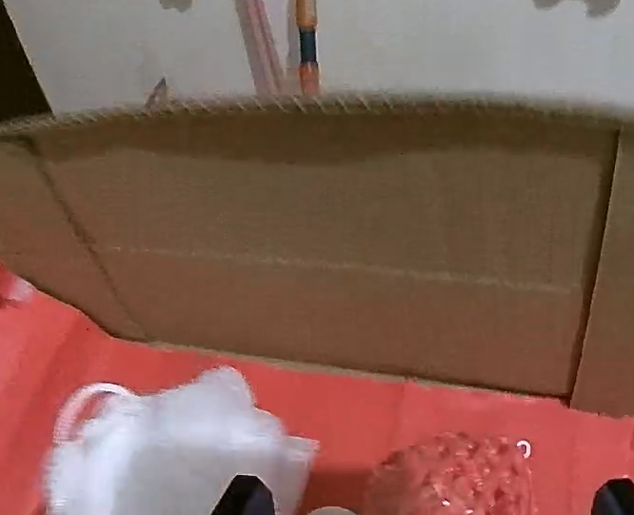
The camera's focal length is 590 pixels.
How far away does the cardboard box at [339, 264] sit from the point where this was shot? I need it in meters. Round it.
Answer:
0.21
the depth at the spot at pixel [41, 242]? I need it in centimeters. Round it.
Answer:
26
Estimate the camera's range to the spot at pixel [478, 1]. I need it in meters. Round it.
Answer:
0.99
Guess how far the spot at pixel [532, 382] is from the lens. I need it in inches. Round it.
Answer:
9
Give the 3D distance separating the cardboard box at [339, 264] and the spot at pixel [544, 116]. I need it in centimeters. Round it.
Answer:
9
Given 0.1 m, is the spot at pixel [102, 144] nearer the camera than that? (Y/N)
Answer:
N
